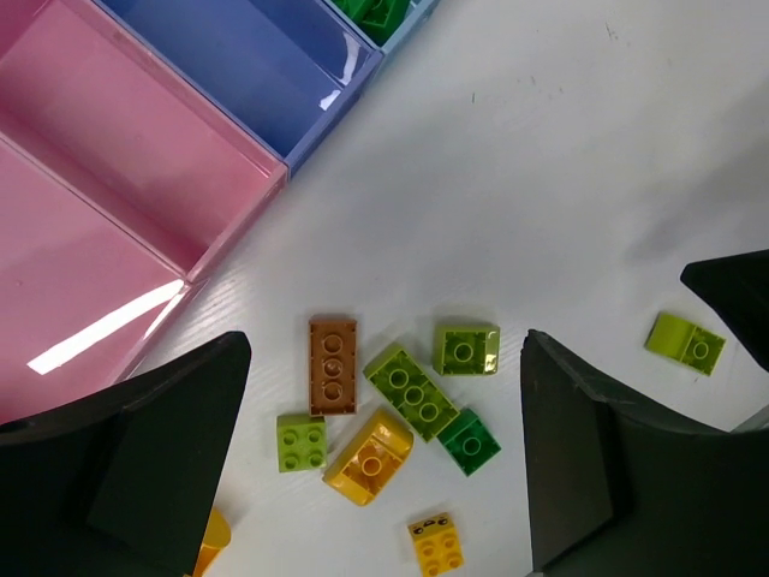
If someone looked at this image through the back of the sheet, on which side of the dark green brick at (x=469, y=441) would they see the brown brick at (x=333, y=364), left or right? Format: JSON
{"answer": "right"}
From the camera, which is not to the right of the other, the brown brick at (x=333, y=364) or the dark green brick at (x=469, y=441)? Format: JSON
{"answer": "the brown brick"}
If you slide a sheet of paper down over the printed photo from its top edge, which of the orange-yellow brick at (x=370, y=456) or the brown brick at (x=333, y=364) gets hidden first? Format: JSON
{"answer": "the brown brick"}
